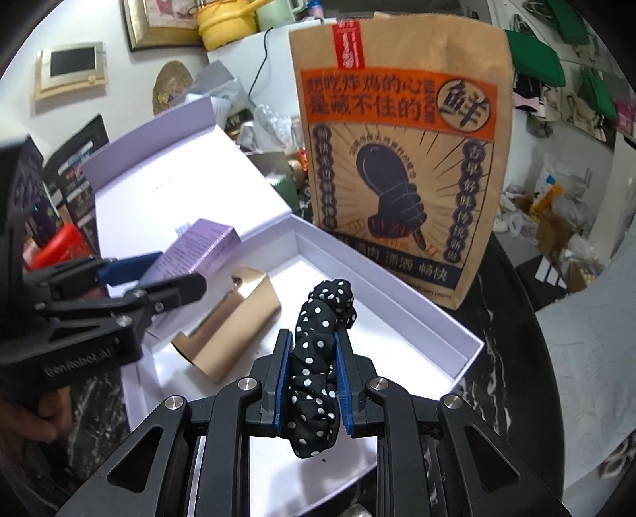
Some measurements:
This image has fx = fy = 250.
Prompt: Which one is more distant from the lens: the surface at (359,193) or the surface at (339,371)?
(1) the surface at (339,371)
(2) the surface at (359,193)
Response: 2

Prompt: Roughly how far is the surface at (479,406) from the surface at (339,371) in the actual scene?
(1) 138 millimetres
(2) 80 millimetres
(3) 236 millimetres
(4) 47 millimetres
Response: 1

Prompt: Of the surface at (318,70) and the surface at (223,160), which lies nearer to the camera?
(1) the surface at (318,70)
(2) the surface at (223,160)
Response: 1

